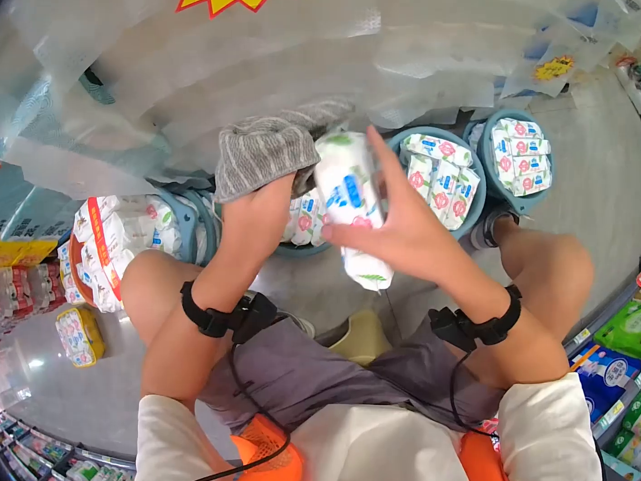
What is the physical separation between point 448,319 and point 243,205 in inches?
9.76

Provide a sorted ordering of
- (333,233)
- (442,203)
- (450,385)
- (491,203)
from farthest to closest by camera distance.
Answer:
(491,203) → (442,203) → (450,385) → (333,233)

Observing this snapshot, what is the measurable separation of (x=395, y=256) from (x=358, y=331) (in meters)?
0.460

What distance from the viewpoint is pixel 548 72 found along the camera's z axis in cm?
37.3

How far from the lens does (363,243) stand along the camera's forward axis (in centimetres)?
25.6

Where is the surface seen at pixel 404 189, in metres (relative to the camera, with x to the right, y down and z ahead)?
(0.083, -0.051, 0.264)

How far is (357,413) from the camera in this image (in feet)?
0.993

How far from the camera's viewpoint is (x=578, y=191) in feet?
2.341

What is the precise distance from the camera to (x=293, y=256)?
0.733 meters

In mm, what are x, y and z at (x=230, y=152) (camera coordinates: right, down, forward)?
(-67, -64, 190)

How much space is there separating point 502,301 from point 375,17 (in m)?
0.339

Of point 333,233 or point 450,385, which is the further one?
point 450,385

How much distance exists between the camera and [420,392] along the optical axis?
392mm

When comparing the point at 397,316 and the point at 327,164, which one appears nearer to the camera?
the point at 327,164

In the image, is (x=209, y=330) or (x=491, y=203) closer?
(x=209, y=330)

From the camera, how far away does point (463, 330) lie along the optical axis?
0.907 ft

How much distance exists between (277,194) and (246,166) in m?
0.036

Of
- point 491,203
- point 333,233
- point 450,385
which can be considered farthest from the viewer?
point 491,203

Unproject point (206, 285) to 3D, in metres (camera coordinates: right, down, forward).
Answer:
(-0.112, 0.044, 0.254)

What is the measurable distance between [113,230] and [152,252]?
12.4cm

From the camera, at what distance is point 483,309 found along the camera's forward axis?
0.797ft

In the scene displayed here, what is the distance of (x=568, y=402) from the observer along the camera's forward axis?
0.176m

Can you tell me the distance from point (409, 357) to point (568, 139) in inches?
41.35
